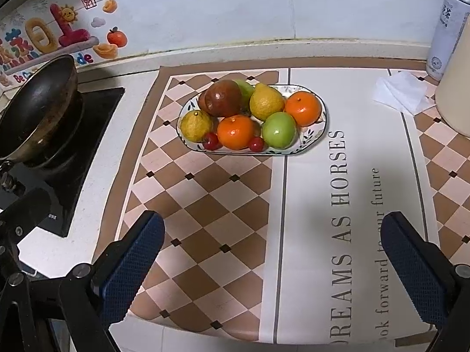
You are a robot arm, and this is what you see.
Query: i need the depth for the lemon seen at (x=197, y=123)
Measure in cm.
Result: Maybe 45.3 centimetres.
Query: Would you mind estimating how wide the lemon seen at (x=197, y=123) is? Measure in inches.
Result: Around 2.2 inches across.
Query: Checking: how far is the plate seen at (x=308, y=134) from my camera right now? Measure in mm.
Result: Roughly 470 millimetres from the viewpoint.
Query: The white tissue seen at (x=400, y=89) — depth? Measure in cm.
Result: I'd say 50.4 centimetres.
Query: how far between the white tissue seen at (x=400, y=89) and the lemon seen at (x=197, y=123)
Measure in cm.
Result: Best guess: 40.2 centimetres.
